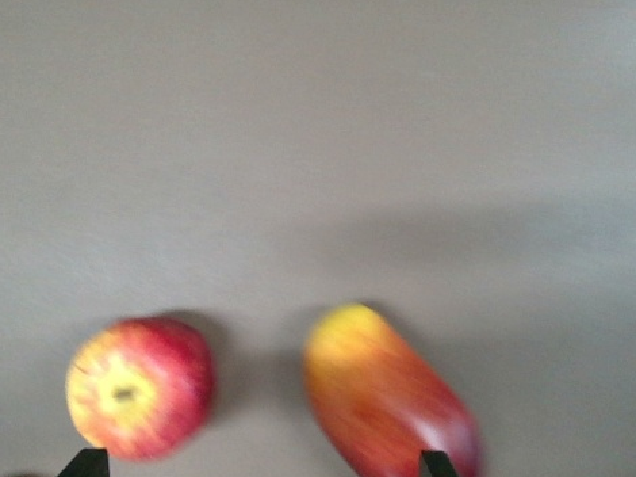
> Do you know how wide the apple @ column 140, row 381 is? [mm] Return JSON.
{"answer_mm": 68}
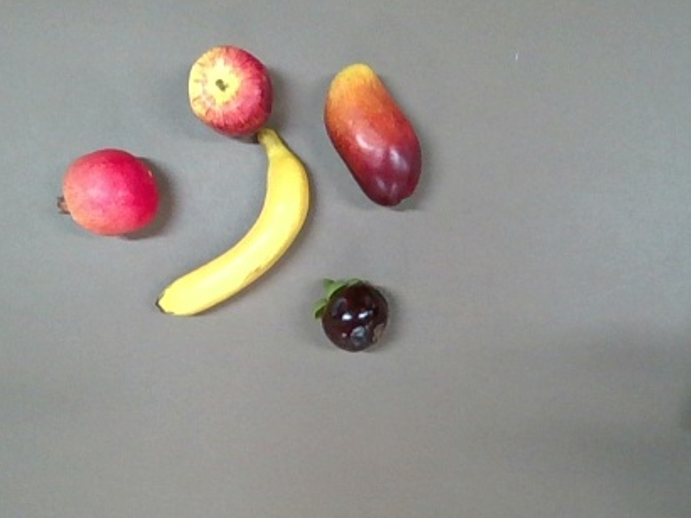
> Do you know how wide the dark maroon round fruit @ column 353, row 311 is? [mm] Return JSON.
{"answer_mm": 65}
